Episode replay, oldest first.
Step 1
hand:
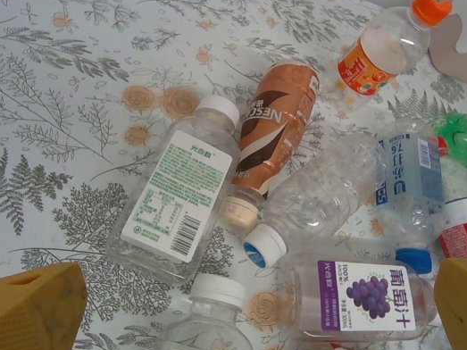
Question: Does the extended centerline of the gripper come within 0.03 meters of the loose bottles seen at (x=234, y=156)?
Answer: no

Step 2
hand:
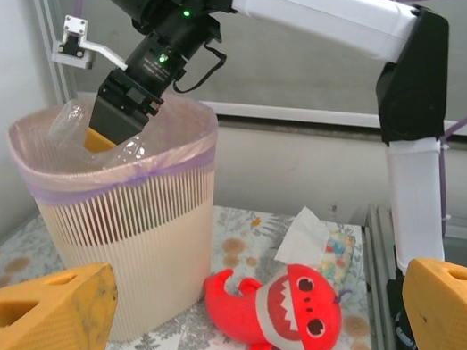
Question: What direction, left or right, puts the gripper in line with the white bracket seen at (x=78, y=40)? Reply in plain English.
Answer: Left, I think.

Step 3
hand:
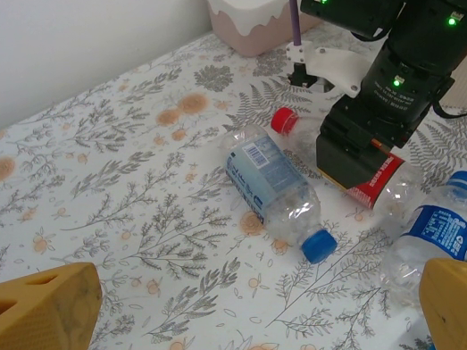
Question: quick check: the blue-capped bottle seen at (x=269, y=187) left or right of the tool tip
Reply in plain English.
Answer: Looks like right.

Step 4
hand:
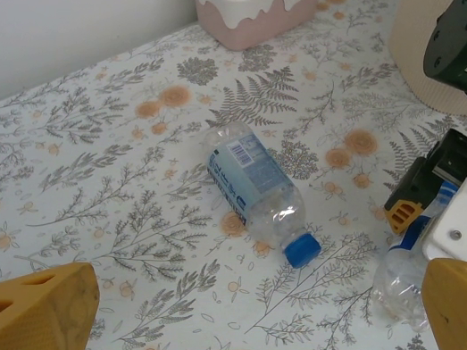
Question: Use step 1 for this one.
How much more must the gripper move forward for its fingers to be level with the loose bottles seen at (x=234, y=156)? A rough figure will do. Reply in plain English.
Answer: 0.19 meters in the pointing direction.

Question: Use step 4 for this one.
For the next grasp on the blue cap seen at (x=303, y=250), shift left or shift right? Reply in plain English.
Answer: Right for the blue cap seen at (x=303, y=250).

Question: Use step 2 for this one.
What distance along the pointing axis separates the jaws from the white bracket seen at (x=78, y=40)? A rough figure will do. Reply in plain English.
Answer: 0.32 meters or so.

